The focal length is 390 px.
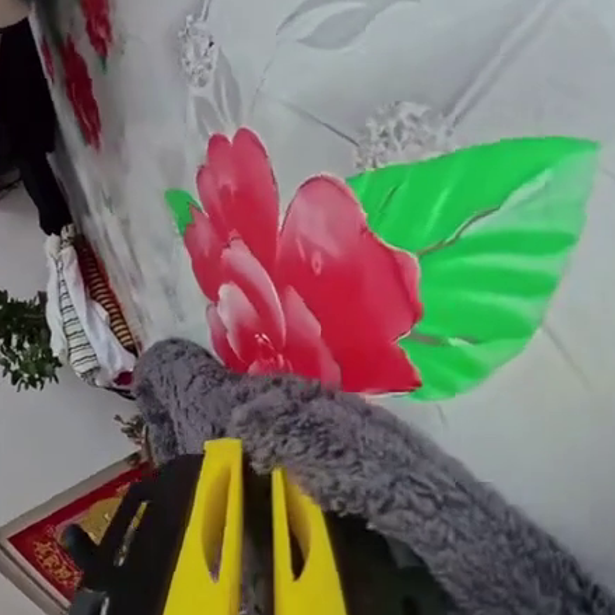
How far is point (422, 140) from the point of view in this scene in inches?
3.60

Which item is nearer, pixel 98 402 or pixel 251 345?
pixel 251 345

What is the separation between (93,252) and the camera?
31.68 inches

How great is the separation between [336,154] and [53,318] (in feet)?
2.778

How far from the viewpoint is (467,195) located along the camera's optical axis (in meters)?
0.087

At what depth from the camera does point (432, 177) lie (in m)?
0.093

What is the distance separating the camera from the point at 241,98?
14.6 centimetres

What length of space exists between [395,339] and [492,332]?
0.118ft

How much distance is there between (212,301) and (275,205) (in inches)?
4.91

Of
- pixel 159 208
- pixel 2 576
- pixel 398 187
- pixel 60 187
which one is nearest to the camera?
pixel 398 187

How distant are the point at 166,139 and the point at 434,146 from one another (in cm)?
18.4

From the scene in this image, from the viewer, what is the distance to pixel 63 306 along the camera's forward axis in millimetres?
757

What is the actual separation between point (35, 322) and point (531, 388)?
1259 millimetres

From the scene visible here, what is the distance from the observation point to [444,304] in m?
0.102

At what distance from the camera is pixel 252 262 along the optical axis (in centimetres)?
19.0

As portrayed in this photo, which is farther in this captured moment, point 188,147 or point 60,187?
point 60,187

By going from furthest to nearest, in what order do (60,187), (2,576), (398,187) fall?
(2,576) > (60,187) > (398,187)

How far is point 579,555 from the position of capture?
0.245 ft

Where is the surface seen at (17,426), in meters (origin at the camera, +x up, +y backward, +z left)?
(-0.438, -1.379, 1.271)

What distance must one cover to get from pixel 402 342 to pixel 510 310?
0.130 ft

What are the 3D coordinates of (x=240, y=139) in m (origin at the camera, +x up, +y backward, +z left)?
(0.069, -0.159, 0.024)

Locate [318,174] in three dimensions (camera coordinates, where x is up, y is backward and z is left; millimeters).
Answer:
(42, -128, -4)

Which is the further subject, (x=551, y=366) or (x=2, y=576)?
(x=2, y=576)
